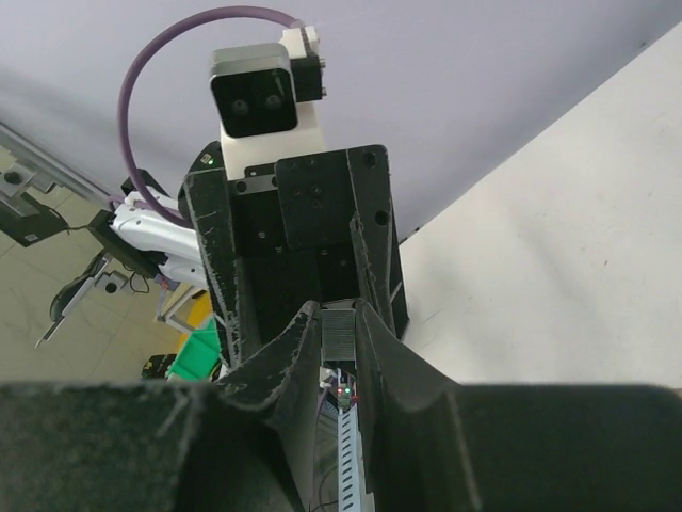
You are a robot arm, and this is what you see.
**the surface at 597,22 vs the surface at 580,261, which is further away
Use a full sentence.**
Of the surface at 597,22 and the surface at 580,261, the more distant from the viewpoint is the surface at 597,22.

**For this photo, is the surface at 245,133 or the surface at 645,223 closer to the camera? Use a full sentence.**
Between the surface at 245,133 and the surface at 645,223, the one closer to the camera is the surface at 245,133.

**From the camera's viewpoint, is the surface at 656,477 closer in than the surface at 10,290?**
Yes.

